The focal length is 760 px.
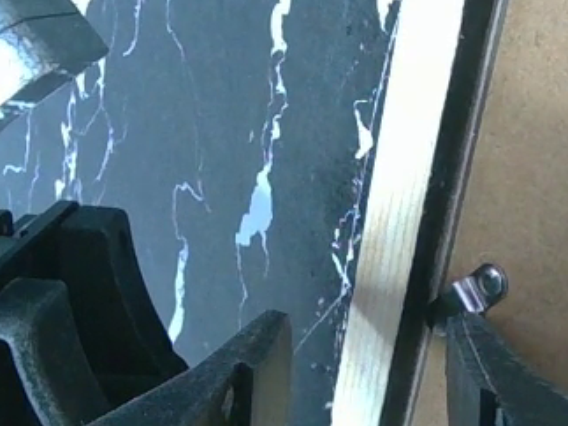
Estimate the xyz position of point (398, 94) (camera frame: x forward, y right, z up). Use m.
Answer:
(0.158, 0.024, 0.025)

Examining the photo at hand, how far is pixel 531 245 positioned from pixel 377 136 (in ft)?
0.165

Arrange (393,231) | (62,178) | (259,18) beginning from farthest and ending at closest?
(62,178), (259,18), (393,231)

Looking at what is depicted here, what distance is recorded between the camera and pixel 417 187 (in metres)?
0.157

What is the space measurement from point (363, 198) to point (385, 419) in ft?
0.173

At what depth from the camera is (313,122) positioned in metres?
0.195

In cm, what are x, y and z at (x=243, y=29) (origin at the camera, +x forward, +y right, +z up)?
(21.2, -1.0, 5.0)

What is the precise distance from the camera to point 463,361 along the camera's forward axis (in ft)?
0.374

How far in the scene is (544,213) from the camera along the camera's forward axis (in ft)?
0.447

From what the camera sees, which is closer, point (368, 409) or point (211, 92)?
point (368, 409)

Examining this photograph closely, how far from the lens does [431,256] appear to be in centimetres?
16.0

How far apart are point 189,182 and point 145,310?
5.8cm

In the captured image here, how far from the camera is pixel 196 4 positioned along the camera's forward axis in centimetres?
23.0

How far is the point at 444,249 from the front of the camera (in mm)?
159

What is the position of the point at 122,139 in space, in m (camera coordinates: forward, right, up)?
(0.285, -0.056, 0.026)

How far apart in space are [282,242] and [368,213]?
50mm

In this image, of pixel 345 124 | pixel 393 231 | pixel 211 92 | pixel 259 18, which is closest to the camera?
pixel 393 231

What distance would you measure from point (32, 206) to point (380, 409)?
24.7 cm

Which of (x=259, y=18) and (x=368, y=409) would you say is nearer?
(x=368, y=409)

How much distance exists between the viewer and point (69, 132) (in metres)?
0.323

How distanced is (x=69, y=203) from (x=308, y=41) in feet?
0.242

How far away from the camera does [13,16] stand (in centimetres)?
13.8
